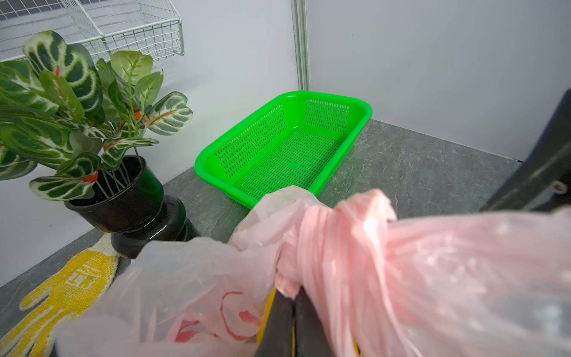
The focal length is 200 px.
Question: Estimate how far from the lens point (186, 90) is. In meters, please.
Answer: Approx. 0.511 metres

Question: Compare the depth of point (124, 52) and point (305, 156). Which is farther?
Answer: Point (305, 156)

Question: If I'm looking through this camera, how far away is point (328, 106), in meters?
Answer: Approx. 0.543 metres

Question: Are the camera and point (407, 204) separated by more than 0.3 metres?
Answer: Yes

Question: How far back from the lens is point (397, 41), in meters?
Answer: Approx. 0.522 metres

